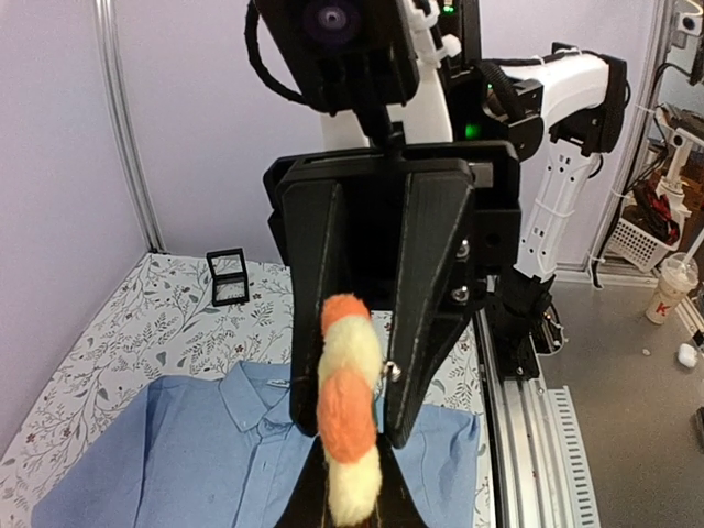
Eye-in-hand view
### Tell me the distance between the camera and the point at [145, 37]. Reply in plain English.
The camera's distance to the point at [145, 37] comes out to 0.567 m.

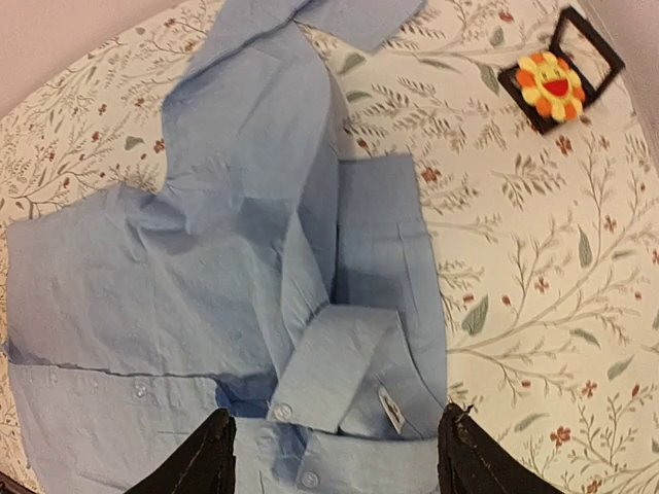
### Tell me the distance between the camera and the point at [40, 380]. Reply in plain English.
The camera's distance to the point at [40, 380] comes out to 0.340 m.

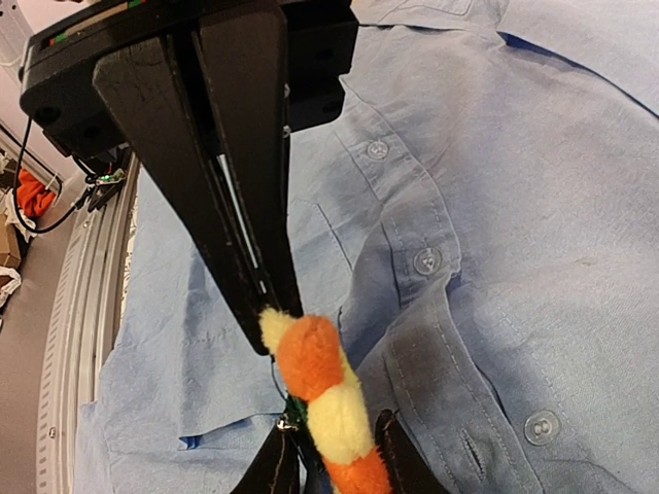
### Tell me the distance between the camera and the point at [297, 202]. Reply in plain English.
The camera's distance to the point at [297, 202] comes out to 0.208 m.

